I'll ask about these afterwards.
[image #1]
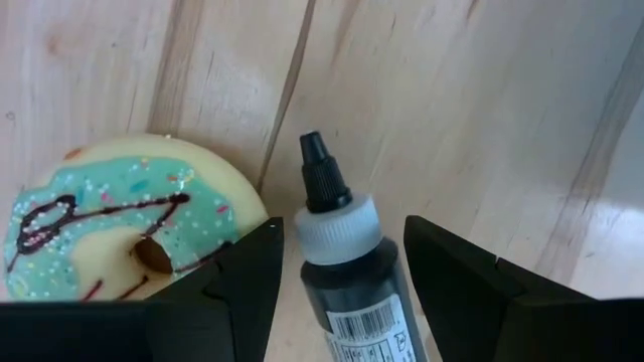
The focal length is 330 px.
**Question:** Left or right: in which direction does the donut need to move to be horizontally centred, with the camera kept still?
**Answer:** right

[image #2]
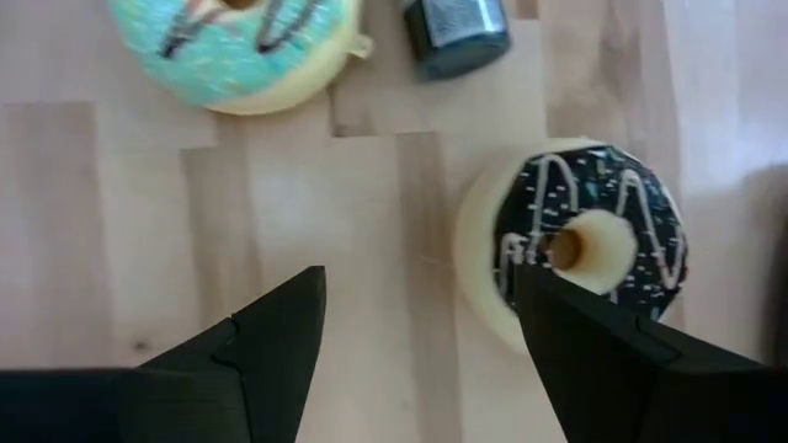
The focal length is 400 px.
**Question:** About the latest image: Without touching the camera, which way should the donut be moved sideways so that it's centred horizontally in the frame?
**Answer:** left

